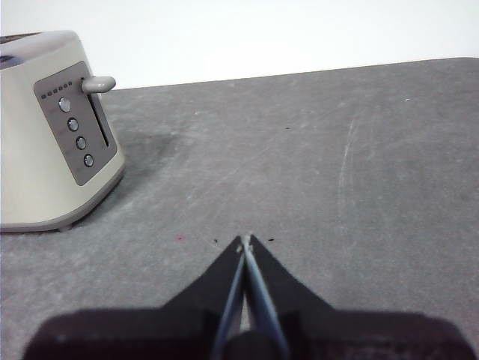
**Question:** What is the separation between the fingertips and the toaster at x=45, y=127?
**Answer:** 275 mm

